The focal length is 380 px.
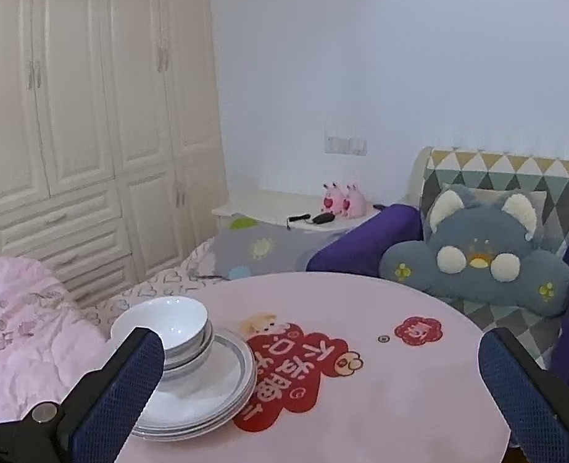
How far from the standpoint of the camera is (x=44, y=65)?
147.8cm

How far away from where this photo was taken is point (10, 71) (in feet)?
4.42

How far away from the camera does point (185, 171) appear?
7.310ft

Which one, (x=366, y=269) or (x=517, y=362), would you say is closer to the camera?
(x=517, y=362)

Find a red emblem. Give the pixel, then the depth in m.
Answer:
(302,383), 0.444 m

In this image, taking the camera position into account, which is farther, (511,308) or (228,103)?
(228,103)

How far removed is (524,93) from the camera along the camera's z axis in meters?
1.22

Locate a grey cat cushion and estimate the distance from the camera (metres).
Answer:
[475, 259], 1.047 metres

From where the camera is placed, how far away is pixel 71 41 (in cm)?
155.3

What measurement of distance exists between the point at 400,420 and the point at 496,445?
0.361 ft

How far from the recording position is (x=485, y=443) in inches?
11.90

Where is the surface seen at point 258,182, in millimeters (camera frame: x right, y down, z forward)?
(-157, -294, 2290)

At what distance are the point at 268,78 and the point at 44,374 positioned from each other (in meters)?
1.83

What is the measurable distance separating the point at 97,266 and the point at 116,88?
0.95 meters

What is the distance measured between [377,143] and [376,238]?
68.7cm

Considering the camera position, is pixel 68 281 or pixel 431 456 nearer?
pixel 431 456

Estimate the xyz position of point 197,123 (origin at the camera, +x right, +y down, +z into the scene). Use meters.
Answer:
(-0.542, -0.656, 2.241)

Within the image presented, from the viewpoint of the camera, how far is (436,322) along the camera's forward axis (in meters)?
0.52

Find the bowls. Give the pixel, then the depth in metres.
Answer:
(170, 327), 0.431 metres

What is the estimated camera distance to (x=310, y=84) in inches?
73.01
